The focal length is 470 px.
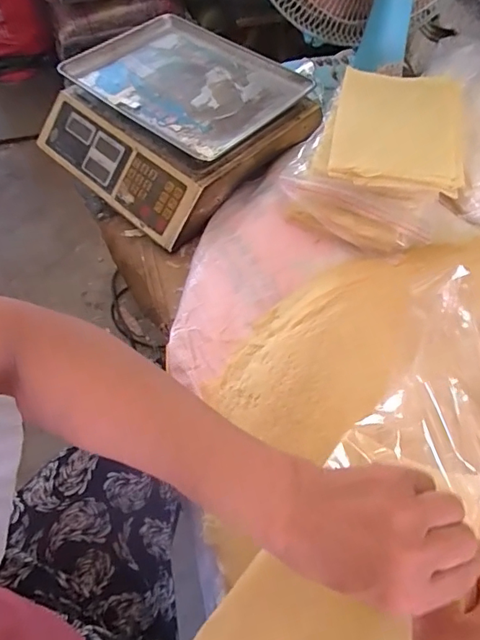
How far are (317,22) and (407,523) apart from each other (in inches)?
31.03

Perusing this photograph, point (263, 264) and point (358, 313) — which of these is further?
point (263, 264)

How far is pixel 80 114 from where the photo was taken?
0.729 metres

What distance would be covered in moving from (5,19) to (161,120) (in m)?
1.270

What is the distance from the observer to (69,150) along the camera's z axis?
74.4 centimetres

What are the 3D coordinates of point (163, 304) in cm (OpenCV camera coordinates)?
(-9.9, -2.1, 62.6)

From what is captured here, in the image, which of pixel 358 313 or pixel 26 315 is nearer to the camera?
pixel 26 315

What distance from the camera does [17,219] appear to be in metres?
1.381

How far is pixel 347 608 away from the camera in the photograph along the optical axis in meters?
0.327

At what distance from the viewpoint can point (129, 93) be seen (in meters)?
0.695

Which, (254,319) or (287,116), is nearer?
(254,319)

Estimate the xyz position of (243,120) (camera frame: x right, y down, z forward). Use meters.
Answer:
(0.006, -0.281, 0.647)

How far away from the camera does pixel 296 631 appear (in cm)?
33.0

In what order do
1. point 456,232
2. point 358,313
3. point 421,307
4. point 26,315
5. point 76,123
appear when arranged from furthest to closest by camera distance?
point 76,123 > point 456,232 > point 358,313 > point 421,307 > point 26,315

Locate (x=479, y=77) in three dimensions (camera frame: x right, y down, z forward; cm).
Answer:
(35.1, -35.7, 64.9)

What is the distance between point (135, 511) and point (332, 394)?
261 millimetres

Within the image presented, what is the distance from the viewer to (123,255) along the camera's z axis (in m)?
0.701

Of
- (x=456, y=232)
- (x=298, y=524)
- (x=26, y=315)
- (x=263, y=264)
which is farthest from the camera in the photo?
(x=456, y=232)

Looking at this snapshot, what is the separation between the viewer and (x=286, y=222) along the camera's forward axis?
602 mm

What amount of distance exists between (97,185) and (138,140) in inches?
3.53

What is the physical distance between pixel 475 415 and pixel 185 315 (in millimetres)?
317

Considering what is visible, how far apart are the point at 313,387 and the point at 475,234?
1.146ft

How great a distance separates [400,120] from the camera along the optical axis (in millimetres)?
571
